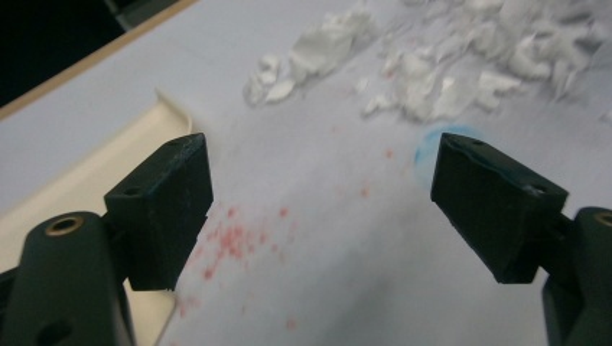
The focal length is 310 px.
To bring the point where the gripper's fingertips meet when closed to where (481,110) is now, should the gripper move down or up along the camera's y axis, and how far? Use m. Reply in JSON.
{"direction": "up", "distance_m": 0.032}

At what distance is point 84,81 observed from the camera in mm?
346

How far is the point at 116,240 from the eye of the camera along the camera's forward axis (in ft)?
0.228

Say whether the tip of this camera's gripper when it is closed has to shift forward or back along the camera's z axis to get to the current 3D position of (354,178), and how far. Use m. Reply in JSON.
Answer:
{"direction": "forward", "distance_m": 0.071}

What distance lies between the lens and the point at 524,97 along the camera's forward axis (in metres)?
0.181

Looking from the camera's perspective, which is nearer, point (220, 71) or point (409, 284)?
point (409, 284)

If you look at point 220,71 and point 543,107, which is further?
point 220,71

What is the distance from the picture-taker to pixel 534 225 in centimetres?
6.9

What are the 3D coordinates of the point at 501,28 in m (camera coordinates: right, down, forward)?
(0.136, -0.101, 0.216)

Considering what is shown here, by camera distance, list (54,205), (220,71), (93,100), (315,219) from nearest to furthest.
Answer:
(315,219) < (54,205) < (220,71) < (93,100)

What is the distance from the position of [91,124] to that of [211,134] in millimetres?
138

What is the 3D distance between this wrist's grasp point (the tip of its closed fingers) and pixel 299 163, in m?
0.088

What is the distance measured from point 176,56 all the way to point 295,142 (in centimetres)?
19.9

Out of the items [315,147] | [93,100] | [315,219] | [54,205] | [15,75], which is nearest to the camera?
[315,219]

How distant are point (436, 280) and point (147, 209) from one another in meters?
0.120

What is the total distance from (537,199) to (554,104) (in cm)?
14.5

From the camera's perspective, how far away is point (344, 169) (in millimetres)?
184

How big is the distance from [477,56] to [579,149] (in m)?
0.087

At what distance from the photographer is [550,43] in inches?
7.37

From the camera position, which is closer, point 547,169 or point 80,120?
point 547,169

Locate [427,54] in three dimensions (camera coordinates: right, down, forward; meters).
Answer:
(0.087, -0.086, 0.224)

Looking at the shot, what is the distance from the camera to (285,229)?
0.170 metres

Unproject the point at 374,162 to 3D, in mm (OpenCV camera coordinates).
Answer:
(39, -6, 181)

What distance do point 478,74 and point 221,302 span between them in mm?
202

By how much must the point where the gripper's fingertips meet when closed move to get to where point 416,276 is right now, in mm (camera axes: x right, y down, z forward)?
(44, 51, 31)

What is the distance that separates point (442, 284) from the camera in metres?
0.134

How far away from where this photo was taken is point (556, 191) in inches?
2.64
